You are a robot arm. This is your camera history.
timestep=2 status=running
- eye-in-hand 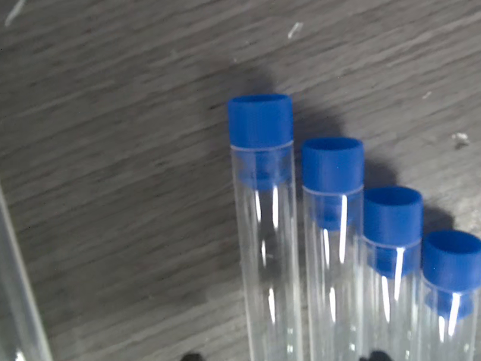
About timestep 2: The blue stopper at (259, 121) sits 9 centimeters from the camera.
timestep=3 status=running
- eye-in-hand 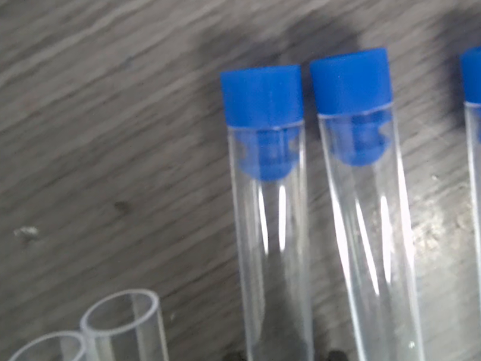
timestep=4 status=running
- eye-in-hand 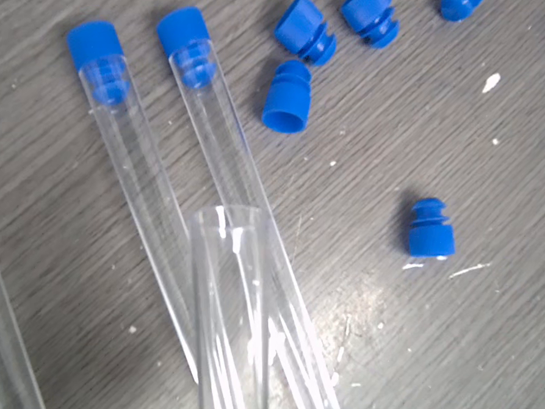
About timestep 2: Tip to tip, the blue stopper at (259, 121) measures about 2 centimeters.
